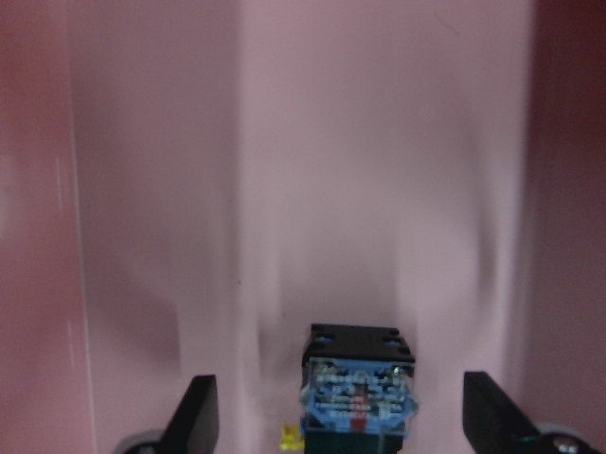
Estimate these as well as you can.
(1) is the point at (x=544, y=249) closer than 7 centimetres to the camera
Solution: nope
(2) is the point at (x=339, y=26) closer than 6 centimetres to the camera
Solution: nope
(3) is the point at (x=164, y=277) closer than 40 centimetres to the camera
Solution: yep
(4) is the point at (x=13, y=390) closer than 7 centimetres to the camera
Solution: nope
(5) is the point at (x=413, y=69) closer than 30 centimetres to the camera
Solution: yep
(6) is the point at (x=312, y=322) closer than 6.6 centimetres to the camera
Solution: nope
